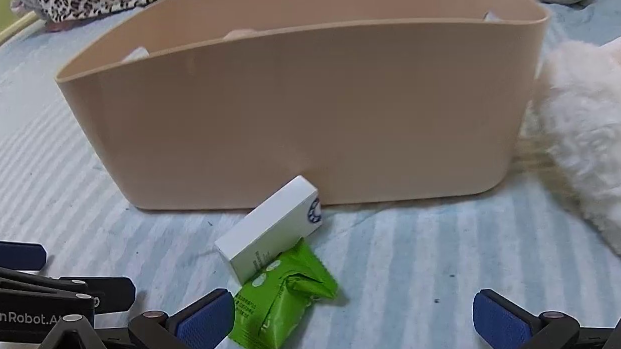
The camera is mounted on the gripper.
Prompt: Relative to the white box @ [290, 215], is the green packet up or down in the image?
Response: Down

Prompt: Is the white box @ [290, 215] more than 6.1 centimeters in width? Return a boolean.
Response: False

